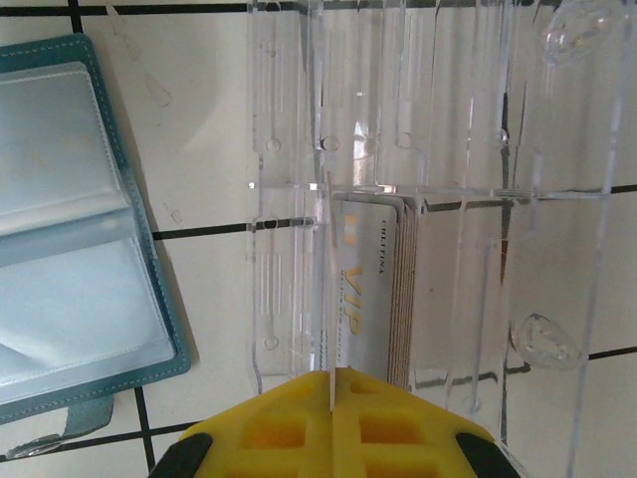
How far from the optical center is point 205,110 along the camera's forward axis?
18.0 cm

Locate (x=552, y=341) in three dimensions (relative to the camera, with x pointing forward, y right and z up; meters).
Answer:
(0.229, 0.138, -0.057)

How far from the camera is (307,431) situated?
0.209 feet

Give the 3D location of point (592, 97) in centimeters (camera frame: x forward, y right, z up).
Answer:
(21.0, 14.8, 7.9)

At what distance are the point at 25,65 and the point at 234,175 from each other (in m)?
0.095

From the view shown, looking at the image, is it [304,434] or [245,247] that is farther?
[245,247]

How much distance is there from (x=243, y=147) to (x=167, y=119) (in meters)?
0.036

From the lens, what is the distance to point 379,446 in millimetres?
58

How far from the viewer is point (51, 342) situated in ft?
0.578

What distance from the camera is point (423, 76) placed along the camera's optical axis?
0.635 ft

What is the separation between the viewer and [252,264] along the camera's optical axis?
7.64 inches

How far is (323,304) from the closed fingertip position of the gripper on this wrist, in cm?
10.8

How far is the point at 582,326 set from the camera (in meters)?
0.231

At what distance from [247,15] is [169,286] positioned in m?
0.131

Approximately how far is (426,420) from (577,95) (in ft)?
0.713

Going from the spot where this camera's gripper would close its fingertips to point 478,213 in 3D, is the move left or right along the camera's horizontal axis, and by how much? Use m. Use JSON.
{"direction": "right", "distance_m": 0.083}

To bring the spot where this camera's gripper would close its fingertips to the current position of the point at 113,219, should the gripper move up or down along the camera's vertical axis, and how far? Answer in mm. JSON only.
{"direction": "up", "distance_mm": 45}

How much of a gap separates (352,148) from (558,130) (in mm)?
115

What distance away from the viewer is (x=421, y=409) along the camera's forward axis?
2.70 inches

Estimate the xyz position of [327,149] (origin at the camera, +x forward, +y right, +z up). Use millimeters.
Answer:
(192, 5, 45)

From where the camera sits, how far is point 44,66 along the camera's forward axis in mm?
163

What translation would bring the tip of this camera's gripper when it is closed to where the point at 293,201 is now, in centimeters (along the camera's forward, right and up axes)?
(9.9, -1.4, 5.5)

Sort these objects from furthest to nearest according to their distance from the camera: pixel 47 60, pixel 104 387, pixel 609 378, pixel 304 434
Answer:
1. pixel 609 378
2. pixel 104 387
3. pixel 47 60
4. pixel 304 434

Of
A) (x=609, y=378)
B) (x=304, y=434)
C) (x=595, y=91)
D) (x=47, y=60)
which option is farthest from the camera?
(x=609, y=378)

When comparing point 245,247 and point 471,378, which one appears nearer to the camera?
point 245,247

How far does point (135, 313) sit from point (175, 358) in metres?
0.029

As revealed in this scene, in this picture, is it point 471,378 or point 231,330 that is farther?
point 471,378
